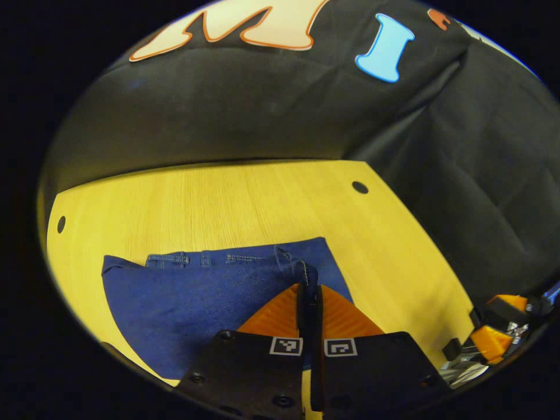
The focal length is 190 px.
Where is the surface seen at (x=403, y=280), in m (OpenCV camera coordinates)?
(0.256, 0.174, 0.305)

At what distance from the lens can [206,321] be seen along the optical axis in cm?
17.0

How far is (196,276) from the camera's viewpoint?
0.215 m

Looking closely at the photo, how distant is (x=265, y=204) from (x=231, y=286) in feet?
0.650

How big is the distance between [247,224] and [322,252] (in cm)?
14.0

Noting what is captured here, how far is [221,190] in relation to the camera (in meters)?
0.364

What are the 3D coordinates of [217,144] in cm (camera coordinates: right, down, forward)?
(-14.0, -15.8, 36.7)

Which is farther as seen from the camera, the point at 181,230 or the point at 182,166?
the point at 182,166

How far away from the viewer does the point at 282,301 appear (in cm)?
11.3

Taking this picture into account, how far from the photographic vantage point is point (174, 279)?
0.674 ft

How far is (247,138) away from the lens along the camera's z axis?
14.82 inches

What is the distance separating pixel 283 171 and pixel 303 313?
0.394m

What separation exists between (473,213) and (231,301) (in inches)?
32.38

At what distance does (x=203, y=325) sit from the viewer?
0.166 meters

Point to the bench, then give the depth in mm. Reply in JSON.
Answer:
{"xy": [222, 198], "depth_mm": 350}

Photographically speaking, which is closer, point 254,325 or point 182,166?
point 254,325

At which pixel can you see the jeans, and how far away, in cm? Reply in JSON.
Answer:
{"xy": [199, 297], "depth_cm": 19.2}

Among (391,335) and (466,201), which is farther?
(466,201)

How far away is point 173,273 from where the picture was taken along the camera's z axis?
0.698 feet
